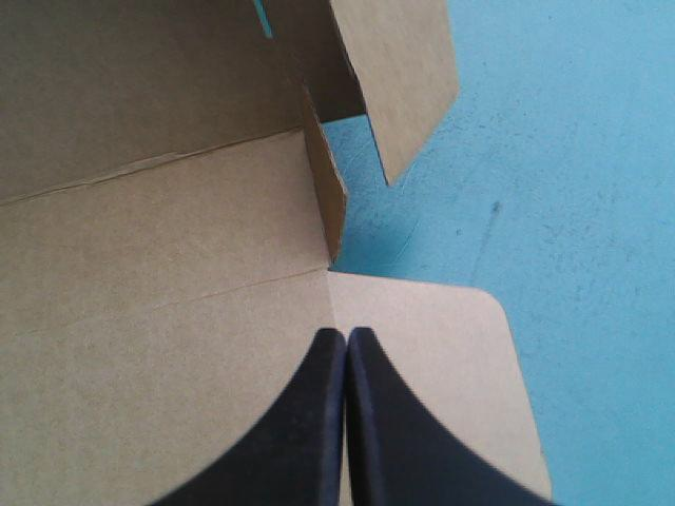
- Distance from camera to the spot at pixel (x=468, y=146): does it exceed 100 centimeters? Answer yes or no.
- no
